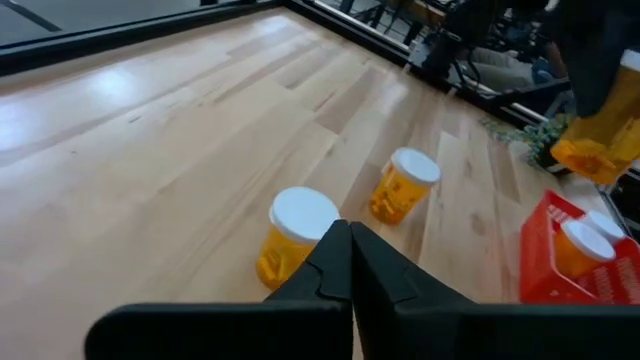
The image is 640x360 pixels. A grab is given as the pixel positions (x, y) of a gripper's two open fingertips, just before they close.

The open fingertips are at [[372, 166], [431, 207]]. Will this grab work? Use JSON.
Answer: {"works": true}

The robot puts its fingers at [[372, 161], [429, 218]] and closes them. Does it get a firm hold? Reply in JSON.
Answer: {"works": true}

